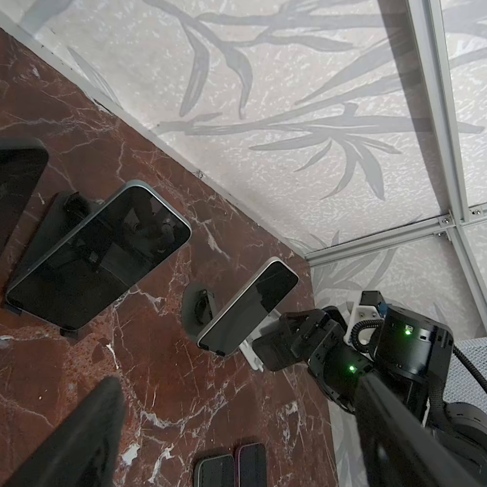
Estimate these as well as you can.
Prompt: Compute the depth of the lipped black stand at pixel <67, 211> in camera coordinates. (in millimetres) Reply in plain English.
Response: From the lens, the lipped black stand at pixel <67, 211> is about 344 millimetres away.

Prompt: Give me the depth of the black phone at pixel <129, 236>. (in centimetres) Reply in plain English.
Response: The black phone at pixel <129, 236> sits 26.3 centimetres from the camera.

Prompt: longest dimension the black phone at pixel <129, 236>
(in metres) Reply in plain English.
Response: Physically, the black phone at pixel <129, 236> is about 0.147 metres in length.

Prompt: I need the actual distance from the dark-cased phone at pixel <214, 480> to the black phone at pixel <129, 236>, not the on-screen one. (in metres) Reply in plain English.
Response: The real-world distance between the dark-cased phone at pixel <214, 480> and the black phone at pixel <129, 236> is approximately 0.325 metres.

